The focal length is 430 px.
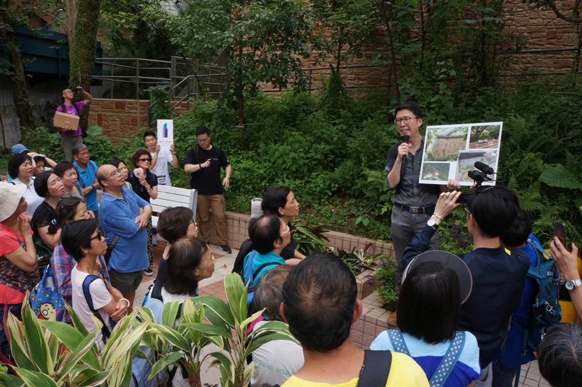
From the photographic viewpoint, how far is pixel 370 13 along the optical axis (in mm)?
7852

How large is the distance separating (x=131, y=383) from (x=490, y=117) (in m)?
6.10

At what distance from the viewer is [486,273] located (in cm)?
228

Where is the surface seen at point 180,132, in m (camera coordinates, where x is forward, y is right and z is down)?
(9.35, -2.42, -1.34)

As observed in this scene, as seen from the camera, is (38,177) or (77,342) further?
(38,177)

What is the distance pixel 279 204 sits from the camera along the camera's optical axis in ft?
12.1

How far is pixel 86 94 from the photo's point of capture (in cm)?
912

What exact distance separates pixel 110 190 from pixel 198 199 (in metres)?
2.51

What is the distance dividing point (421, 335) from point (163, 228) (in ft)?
7.38

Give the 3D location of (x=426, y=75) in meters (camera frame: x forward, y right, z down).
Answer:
(6.99, 2.22, -1.93)

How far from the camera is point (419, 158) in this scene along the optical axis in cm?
398

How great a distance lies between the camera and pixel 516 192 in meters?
5.38

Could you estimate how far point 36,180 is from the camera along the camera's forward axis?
4.17m

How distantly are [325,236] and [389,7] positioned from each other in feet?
14.4

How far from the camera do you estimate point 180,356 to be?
6.64ft

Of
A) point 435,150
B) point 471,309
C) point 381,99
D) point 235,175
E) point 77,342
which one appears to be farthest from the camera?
point 381,99

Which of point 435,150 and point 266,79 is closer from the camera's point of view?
point 435,150

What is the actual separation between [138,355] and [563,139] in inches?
236

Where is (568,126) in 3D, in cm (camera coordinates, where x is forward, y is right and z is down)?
(612, 397, -95)

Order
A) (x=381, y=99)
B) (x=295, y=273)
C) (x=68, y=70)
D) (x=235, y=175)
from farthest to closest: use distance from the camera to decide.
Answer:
1. (x=68, y=70)
2. (x=381, y=99)
3. (x=235, y=175)
4. (x=295, y=273)

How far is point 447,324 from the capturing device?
180cm

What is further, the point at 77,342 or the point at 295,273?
the point at 77,342

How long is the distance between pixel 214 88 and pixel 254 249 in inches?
381
